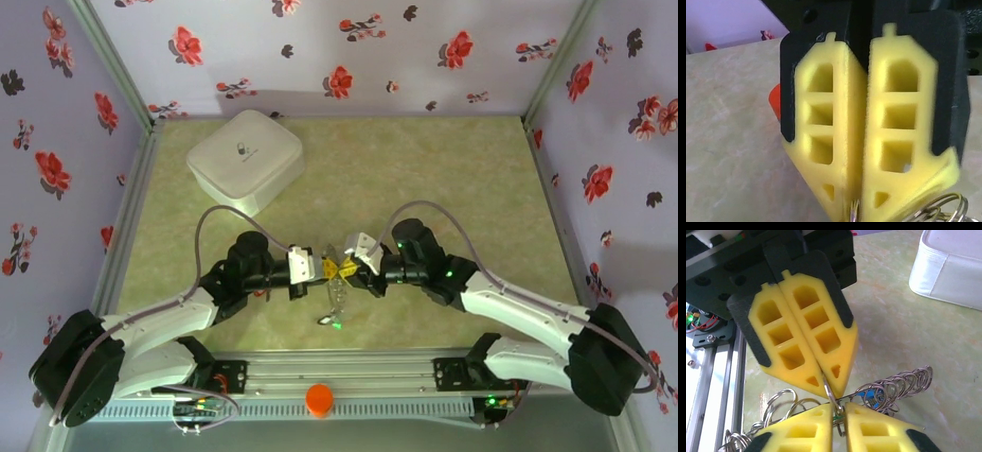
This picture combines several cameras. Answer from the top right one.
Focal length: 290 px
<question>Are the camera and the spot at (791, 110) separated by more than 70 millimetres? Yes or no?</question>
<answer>Yes.</answer>
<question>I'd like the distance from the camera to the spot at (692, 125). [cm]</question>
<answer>49.3 centimetres.</answer>
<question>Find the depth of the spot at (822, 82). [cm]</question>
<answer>10.7 centimetres.</answer>
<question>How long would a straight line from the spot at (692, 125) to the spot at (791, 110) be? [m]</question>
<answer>0.448 metres.</answer>
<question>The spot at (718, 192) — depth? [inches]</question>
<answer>13.9 inches.</answer>
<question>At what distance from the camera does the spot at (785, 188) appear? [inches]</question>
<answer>13.0 inches.</answer>
